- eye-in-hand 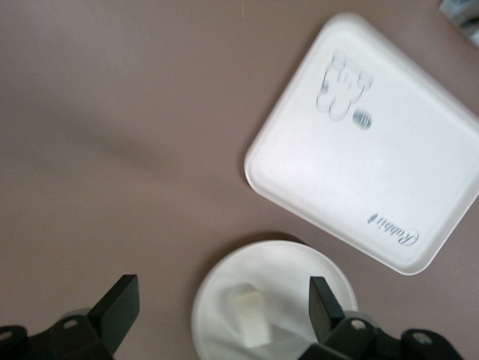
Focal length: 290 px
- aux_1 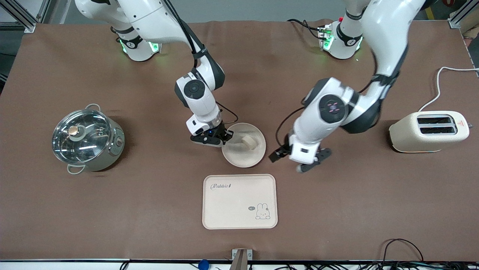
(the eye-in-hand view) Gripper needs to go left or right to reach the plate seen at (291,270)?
right
